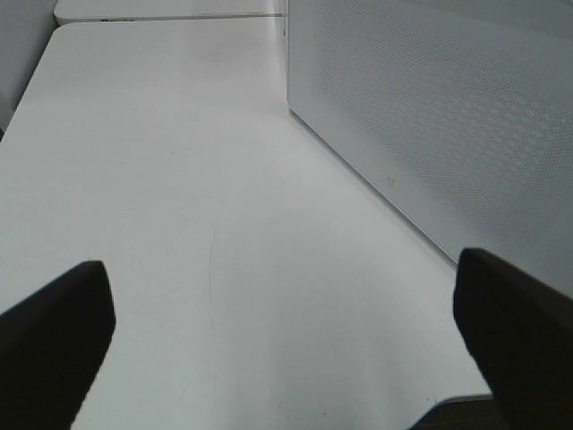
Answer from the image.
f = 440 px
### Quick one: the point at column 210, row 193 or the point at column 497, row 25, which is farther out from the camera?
The point at column 210, row 193

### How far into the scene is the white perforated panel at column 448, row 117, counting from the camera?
Approximately 331 mm

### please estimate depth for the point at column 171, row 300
Approximately 387 mm

